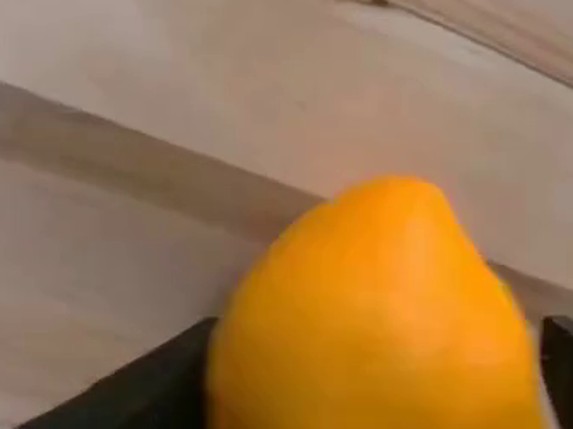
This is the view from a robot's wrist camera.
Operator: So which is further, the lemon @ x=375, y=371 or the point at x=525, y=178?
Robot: point at x=525, y=178
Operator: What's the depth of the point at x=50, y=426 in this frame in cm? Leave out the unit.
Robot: 6.5
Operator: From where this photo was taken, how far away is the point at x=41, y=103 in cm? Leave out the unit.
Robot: 10.0
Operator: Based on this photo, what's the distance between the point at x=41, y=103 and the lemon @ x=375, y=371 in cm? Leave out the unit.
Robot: 7.1
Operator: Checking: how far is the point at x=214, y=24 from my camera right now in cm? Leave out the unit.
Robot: 9.4
